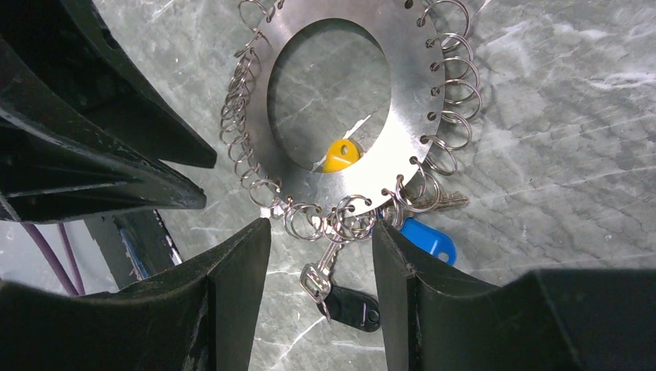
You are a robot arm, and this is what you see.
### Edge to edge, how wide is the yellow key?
2.3cm.

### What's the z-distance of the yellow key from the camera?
19.6cm.

